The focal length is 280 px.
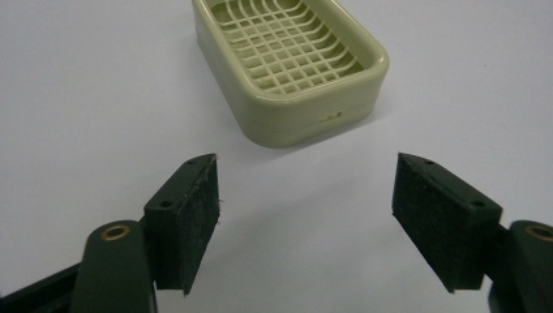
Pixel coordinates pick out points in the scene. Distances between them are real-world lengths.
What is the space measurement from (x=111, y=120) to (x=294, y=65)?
11.0 centimetres

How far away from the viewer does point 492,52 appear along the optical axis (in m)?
0.212

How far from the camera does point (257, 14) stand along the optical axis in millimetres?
195

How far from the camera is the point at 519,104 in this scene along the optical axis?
0.183 meters

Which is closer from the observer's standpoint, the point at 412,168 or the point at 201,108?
the point at 412,168

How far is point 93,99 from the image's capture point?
167 millimetres

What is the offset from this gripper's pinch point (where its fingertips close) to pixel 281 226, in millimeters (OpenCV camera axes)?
(-8, 25, 18)

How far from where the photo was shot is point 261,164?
149 millimetres

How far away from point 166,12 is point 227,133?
13.0 centimetres

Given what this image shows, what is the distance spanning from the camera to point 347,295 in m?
0.117

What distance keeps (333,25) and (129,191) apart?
0.152 metres

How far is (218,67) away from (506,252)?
5.92 inches

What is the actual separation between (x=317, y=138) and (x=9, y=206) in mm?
153

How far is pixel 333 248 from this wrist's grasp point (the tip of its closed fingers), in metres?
0.040

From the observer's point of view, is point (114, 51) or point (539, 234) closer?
point (539, 234)

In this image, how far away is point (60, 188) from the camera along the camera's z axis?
0.445ft

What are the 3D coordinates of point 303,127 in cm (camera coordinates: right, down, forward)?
(1.4, -1.5, 14.8)

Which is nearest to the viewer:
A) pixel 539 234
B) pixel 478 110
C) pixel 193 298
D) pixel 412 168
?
pixel 539 234

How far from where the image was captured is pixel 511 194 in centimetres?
14.7

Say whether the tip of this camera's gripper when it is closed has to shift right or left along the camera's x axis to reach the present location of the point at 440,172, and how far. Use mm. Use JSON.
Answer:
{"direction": "right", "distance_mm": 39}

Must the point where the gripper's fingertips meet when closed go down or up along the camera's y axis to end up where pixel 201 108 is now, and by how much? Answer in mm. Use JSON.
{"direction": "up", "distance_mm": 36}

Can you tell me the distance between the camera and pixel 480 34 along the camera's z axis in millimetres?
225

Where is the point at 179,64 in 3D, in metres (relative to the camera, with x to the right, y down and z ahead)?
(-0.065, -0.061, 0.187)

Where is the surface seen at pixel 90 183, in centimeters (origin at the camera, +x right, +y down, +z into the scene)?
(-9.1, 1.3, 13.8)

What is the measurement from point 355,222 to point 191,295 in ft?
0.258

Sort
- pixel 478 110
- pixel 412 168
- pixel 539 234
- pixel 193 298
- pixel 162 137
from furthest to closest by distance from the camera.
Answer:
pixel 478 110, pixel 162 137, pixel 193 298, pixel 412 168, pixel 539 234

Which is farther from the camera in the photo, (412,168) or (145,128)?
(145,128)
